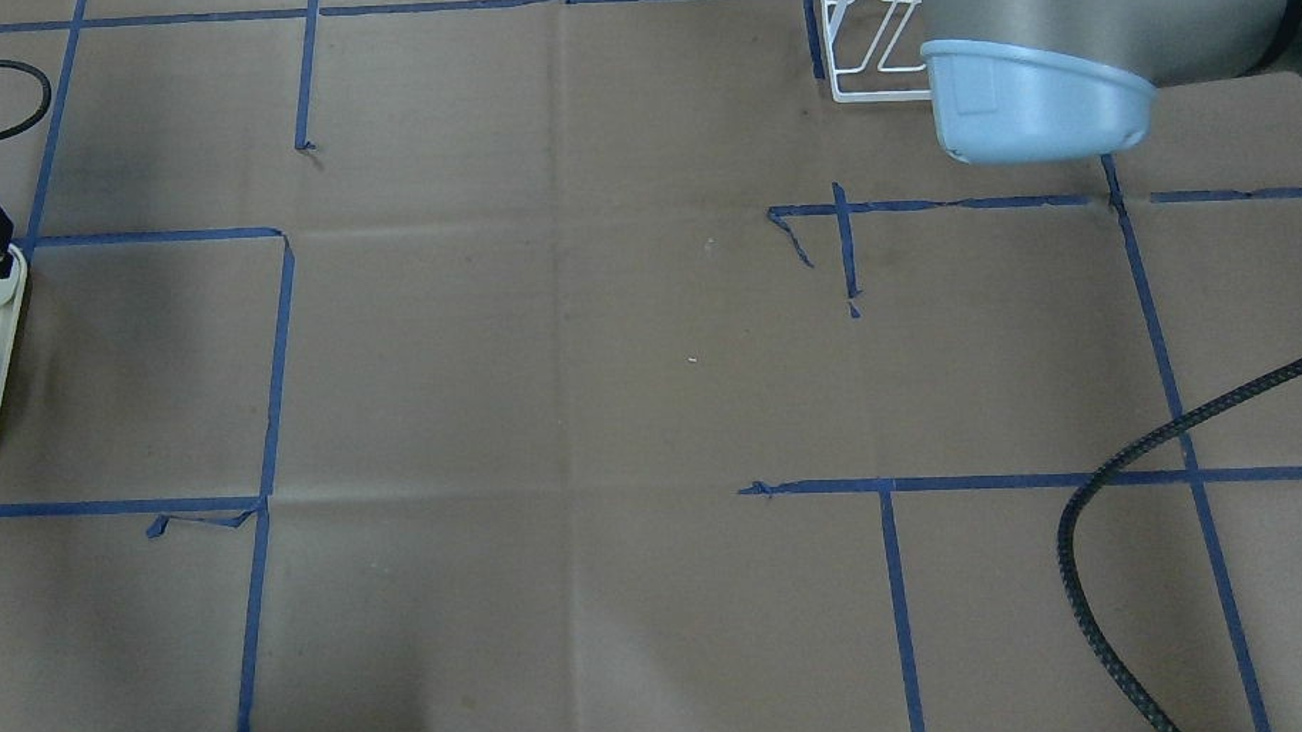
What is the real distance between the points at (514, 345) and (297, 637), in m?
0.280
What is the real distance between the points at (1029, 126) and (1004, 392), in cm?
51.8
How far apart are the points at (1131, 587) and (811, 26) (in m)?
0.539
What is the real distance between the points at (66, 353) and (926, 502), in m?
0.723
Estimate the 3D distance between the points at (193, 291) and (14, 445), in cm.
18.8
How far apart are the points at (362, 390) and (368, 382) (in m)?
0.008
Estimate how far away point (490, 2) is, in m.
0.988
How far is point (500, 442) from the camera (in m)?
0.804
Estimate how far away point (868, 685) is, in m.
0.719
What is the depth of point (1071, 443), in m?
0.780
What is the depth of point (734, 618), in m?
0.743
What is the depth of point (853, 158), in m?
0.895
